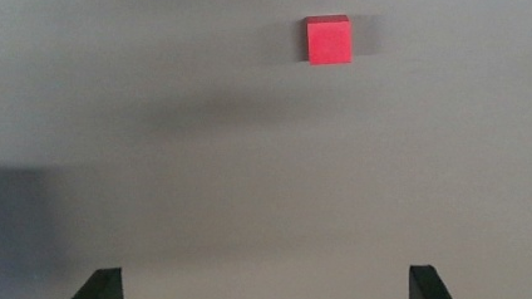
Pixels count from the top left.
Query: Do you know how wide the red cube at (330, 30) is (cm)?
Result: About 3.6 centimetres across.
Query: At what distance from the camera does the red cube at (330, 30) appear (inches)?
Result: Looks like 15.8 inches.
